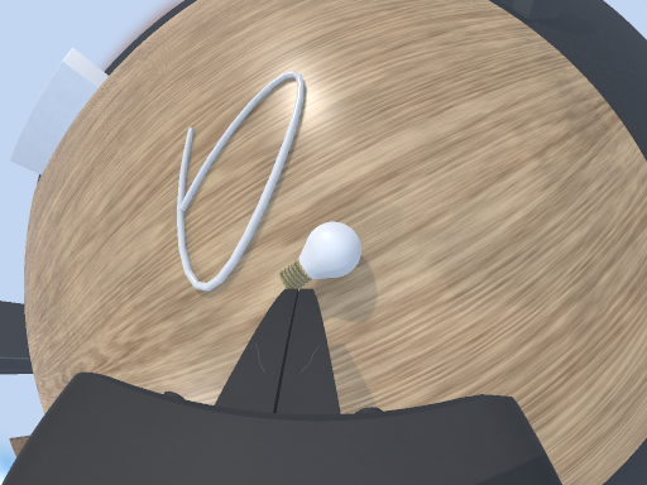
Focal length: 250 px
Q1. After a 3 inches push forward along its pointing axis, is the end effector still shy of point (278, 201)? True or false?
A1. false

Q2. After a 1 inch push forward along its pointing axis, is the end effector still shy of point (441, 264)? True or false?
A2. false

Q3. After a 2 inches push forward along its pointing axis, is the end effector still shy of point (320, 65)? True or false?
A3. true

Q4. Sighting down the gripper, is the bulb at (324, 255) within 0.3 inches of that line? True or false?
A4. false

